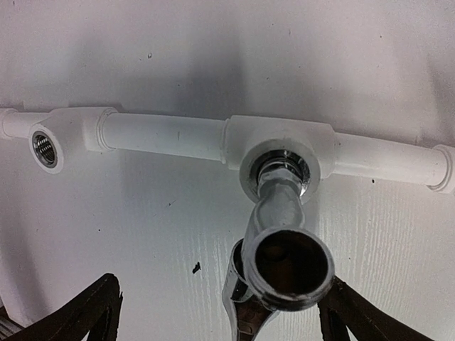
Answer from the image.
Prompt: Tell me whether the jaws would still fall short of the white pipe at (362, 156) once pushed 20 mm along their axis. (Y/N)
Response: Y

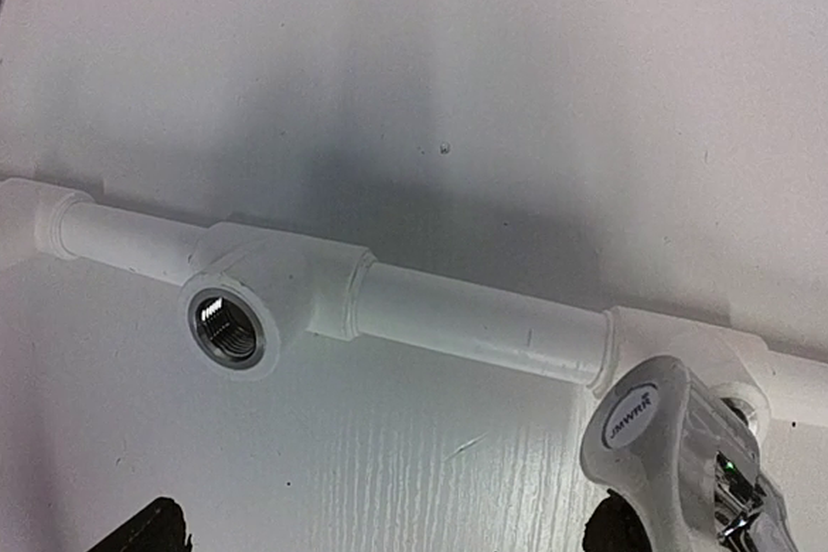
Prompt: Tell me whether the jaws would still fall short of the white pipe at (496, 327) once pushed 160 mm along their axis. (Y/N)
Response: N

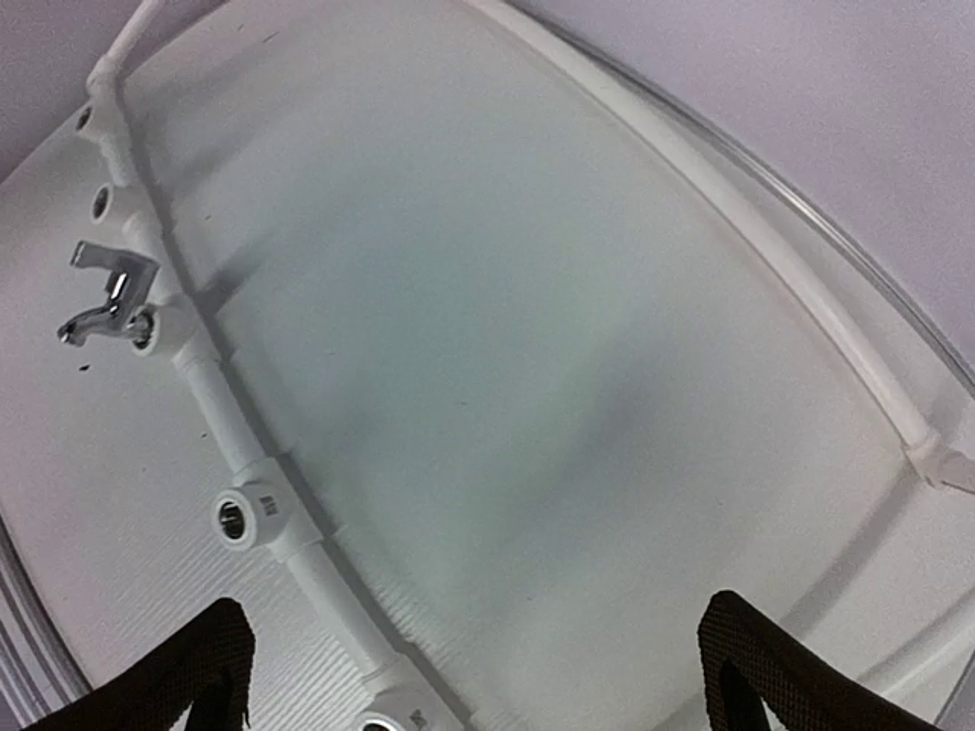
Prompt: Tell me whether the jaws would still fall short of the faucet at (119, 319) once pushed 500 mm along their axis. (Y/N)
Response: N

